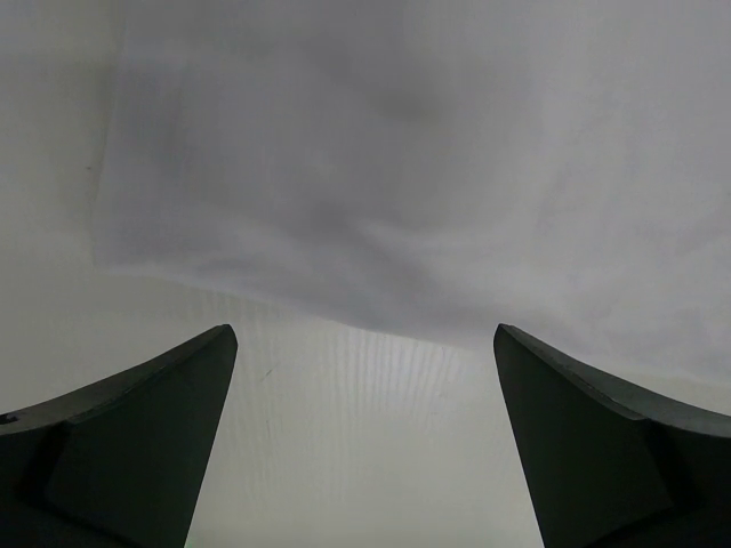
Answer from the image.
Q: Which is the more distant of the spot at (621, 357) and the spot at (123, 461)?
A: The spot at (621, 357)
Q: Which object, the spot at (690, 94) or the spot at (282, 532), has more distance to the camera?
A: The spot at (282, 532)
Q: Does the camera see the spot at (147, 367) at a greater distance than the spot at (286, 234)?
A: No
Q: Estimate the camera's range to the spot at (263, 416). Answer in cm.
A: 22.8 centimeters
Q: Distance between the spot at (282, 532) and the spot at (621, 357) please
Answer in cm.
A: 22.7 centimeters
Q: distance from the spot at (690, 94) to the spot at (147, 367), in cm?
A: 19.5 centimeters
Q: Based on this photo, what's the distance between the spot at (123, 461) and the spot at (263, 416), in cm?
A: 15.0 centimeters
